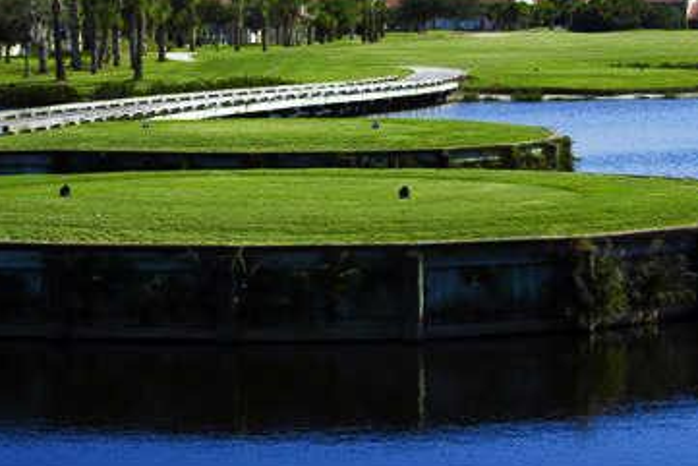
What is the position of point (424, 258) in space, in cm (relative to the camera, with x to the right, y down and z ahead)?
(121, 40, 2949)

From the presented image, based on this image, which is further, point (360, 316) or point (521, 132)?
point (521, 132)

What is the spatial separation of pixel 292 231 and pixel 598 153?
1492 inches

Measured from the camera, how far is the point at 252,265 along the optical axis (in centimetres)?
2944

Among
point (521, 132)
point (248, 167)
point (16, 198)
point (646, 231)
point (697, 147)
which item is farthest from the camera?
point (697, 147)

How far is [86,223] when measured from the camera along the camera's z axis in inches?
1319

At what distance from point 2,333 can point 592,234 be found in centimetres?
1000

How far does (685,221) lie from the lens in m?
33.3

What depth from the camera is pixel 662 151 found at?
69.0 meters

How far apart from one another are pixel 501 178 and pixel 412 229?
10.0 metres

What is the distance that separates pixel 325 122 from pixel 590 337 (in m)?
34.7

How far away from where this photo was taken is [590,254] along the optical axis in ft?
98.6

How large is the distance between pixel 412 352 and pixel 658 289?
16.4 ft

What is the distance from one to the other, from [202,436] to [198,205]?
38.5 feet

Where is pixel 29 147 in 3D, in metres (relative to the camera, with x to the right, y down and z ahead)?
(-9.04, -2.41, 51.70)

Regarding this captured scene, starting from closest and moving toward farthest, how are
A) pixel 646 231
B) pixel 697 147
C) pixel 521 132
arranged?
pixel 646 231, pixel 521 132, pixel 697 147

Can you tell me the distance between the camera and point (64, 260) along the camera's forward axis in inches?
1173

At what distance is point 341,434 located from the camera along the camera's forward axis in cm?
2488

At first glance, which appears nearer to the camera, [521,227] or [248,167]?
[521,227]

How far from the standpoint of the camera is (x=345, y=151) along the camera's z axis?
1952 inches

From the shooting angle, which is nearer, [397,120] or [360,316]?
[360,316]

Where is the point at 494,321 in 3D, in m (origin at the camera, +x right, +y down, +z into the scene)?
(2.37, 1.45, 29.91)

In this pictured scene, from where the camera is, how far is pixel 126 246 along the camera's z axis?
29913 mm
